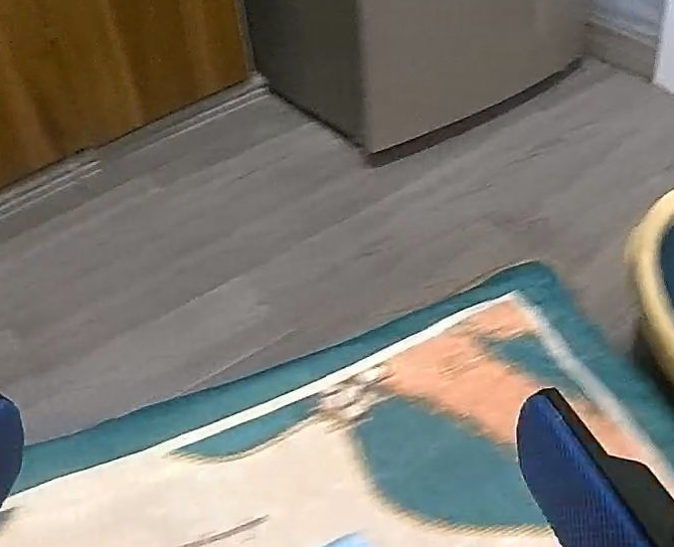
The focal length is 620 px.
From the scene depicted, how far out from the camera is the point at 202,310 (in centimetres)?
73.9

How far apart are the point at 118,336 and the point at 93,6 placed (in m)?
0.451

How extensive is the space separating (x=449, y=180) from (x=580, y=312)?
0.526m

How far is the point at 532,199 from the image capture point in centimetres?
85.0

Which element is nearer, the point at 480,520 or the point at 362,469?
the point at 480,520

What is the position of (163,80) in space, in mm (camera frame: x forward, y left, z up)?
(887, 263, 294)

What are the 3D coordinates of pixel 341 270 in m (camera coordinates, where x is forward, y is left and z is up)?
(0.774, -0.006, 0.003)

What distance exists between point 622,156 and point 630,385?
687 millimetres

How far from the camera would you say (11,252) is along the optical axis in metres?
0.838

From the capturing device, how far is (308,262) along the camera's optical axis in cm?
78.7

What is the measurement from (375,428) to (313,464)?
0.136 ft

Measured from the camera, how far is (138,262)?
80.5cm

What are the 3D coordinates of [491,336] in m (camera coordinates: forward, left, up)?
(0.382, -0.098, -0.040)

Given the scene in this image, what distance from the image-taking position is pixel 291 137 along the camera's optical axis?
0.996 metres

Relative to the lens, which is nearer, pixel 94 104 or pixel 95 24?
pixel 95 24

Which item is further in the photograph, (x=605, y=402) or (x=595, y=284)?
(x=595, y=284)

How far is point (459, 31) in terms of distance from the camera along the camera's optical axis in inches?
33.59

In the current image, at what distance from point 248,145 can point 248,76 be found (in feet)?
0.386

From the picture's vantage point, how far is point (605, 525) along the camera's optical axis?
0.079 metres

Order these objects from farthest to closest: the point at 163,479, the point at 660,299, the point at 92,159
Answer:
the point at 92,159
the point at 660,299
the point at 163,479

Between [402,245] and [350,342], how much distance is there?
0.425 meters

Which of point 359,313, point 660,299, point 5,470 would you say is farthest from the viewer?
point 359,313

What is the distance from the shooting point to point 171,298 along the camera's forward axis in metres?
0.758
